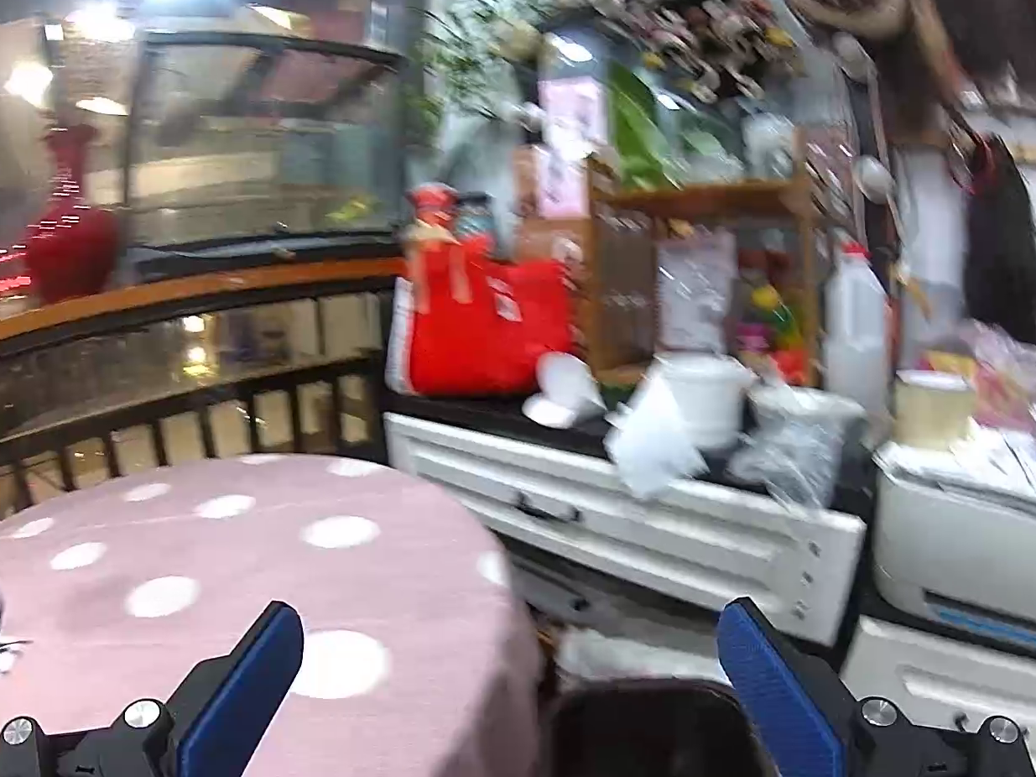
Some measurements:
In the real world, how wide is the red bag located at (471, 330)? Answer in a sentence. The red bag located at (471, 330) measures 215 mm across.
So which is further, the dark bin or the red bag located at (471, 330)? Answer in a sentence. Out of the dark bin and the red bag located at (471, 330), the one further from the camera is the red bag.
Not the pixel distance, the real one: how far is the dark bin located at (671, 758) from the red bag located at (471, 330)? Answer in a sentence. The dark bin located at (671, 758) and the red bag located at (471, 330) sit about 655 mm from each other.
